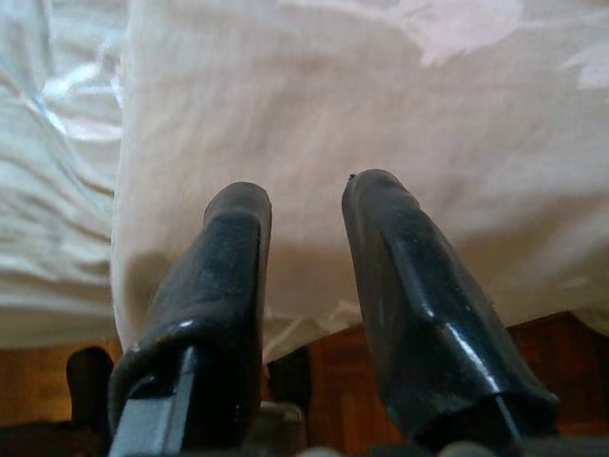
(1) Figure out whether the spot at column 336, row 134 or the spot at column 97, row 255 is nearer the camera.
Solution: The spot at column 336, row 134 is nearer.
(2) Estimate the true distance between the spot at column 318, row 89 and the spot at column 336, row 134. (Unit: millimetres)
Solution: Approximately 20 mm.
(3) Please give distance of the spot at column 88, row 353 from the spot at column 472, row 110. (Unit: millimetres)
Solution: 805 mm
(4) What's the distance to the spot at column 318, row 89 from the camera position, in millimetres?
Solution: Estimated at 159 mm.
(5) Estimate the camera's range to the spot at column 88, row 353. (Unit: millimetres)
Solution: Approximately 730 mm.
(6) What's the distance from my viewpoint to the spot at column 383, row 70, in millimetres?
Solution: 158 mm from the camera.
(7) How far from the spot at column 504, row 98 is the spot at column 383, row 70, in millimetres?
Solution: 49 mm or so.
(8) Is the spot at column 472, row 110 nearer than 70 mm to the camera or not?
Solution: No.
